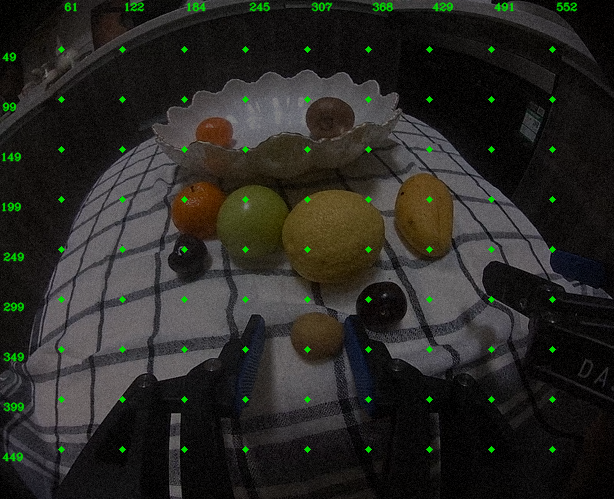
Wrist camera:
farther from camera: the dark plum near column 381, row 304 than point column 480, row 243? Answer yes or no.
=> No
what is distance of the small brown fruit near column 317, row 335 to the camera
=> 11.1 cm
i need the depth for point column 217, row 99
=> 28.5 cm
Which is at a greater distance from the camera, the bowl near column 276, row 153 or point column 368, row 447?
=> The bowl near column 276, row 153
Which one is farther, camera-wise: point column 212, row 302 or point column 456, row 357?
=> Point column 212, row 302
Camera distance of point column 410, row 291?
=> 14.5 cm
